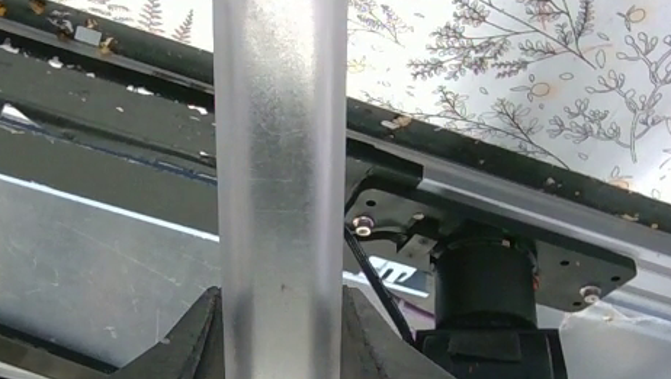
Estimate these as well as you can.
- What is the depth value of the surface at x=143, y=174 in inches? Just the number.
= 16.0
- Which one is less deep in the scene, the surface at x=132, y=355 or the surface at x=161, y=53?
= surface at x=161, y=53
- The surface at x=654, y=302: more than 8 in from the lens or not? Return a boolean.
= True
- Quick one: depth of the surface at x=392, y=240 in inches? Just the number.
= 17.1
- What's the straight distance from the surface at x=392, y=240 over to the surface at x=654, y=302 in inches? Just the number.
= 8.1
- Depth reading at the surface at x=53, y=339 in inches? Just the number.
= 25.1
- What's the distance from my viewpoint to the surface at x=501, y=31 in inches? Just the number.
= 12.1
